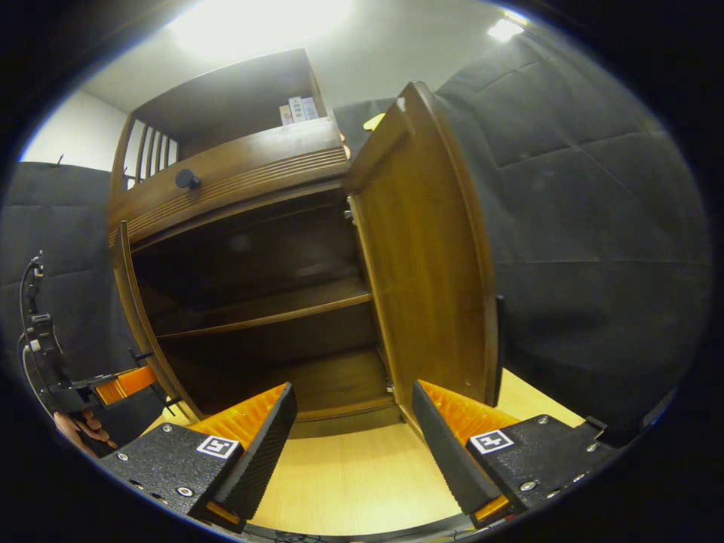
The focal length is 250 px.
* **camera-to-point (422, 397) distance:** 4.6 inches
* **dist point (422, 397) to point (171, 175):** 21.1 inches
* **point (541, 360) farther than point (171, 175) by:** 11.1 inches
* **depth of point (292, 230):** 28.6 inches
* **nearer of point (449, 121) and point (225, 250):** Point (225, 250)
* **point (374, 136) camera depth:** 8.3 inches
